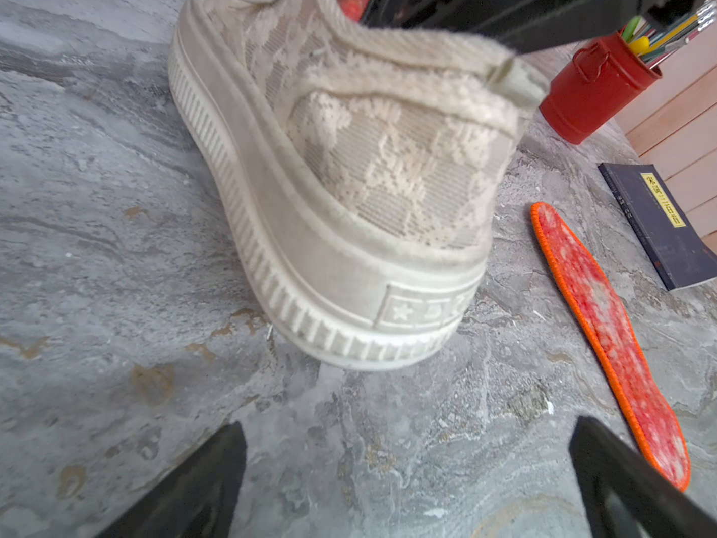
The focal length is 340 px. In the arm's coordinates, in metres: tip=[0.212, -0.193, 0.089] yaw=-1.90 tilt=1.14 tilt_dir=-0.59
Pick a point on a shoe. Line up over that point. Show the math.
Shoe: at (355, 130)
Spot straight below the gripper: (322, 456)
Gap right in the image ~ -0.037 m (measured parallel to the ground, though from here the point appears right of the landing spot)
Gap up in the image ~ 0.056 m
Image right, in the arm's axes = (cos(yaw), sin(yaw)) = (cos(-1.90), sin(-1.90)) = (-0.323, -0.946)
Image up, in the arm's axes = (-sin(yaw), cos(yaw)) = (0.946, -0.323)
Move = gap right * image right + gap up * image up = -0.037 * (-0.323, -0.946) + 0.056 * (0.946, -0.323) = (0.065, 0.017) m
Goal = tip + move = (0.212, -0.193) + (0.065, 0.017) = (0.277, -0.176) m
Length of the move = sqrt(0.065**2 + 0.017**2) = 0.067 m
Lined up already (within 0.02 m)? 0.067 >= 0.02, so no
